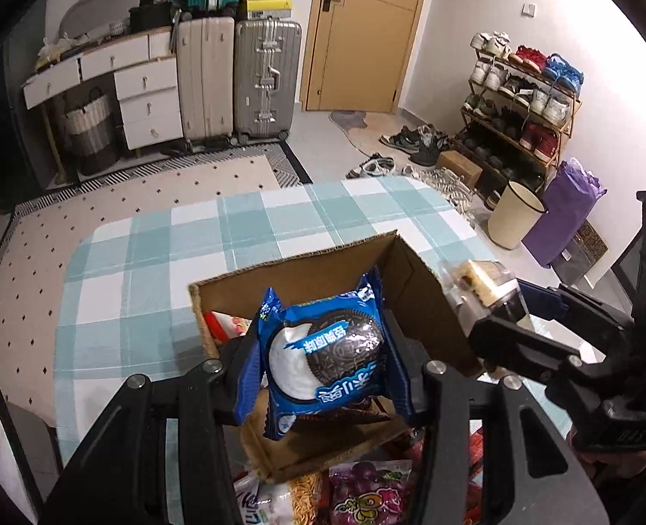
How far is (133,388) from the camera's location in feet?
0.209

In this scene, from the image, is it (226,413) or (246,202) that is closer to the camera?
(226,413)

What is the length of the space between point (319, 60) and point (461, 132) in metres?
1.189

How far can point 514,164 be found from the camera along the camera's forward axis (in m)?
1.235

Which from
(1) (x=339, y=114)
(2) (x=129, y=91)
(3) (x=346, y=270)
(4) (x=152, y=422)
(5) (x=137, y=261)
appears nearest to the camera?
(4) (x=152, y=422)

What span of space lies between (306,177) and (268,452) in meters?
1.246

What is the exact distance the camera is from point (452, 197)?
1.264 m

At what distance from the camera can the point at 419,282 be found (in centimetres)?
25.3

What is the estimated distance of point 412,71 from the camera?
1.920m

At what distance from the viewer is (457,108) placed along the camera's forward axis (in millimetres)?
1660

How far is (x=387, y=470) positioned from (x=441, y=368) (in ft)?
0.624

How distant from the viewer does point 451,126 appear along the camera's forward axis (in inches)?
70.29

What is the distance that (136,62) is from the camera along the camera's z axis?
80.3 centimetres

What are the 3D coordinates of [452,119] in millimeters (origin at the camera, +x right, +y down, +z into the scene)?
(1047, -1141, 1747)

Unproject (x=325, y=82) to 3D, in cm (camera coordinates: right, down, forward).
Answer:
(1.8, -144.1, 179.4)

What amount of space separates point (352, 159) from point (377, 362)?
152.8cm

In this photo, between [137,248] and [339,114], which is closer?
[137,248]

